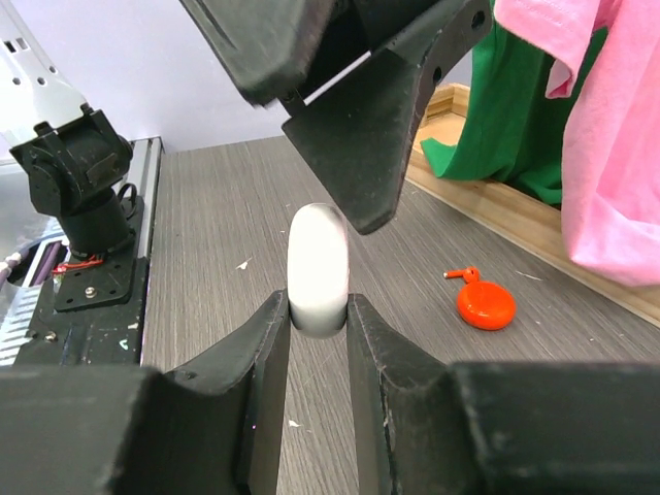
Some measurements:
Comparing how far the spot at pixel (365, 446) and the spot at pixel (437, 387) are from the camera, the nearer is the spot at pixel (437, 387).
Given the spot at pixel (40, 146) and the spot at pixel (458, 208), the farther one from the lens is the spot at pixel (458, 208).
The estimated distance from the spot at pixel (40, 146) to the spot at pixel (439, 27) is 34.9 centimeters.
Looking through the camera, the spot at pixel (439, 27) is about 14.9 centimeters away.
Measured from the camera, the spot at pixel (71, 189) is 36.9 centimeters away.
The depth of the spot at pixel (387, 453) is 6.0 centimeters.
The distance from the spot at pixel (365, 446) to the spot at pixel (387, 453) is 2.2 centimeters.
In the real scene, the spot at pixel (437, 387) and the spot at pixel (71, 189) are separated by 41.5 centimeters, point to point.
